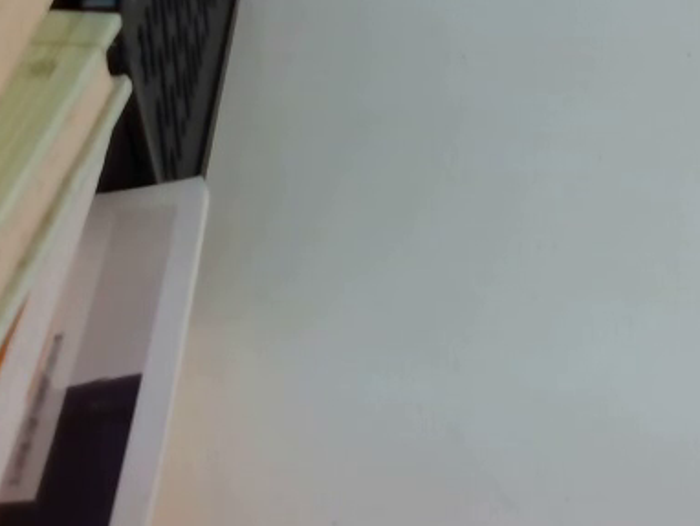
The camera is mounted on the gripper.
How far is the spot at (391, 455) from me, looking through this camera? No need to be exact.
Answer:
320 millimeters from the camera.
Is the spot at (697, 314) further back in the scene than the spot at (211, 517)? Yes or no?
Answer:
Yes.
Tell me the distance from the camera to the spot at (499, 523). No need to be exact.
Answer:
It's roughly 299 millimeters from the lens.
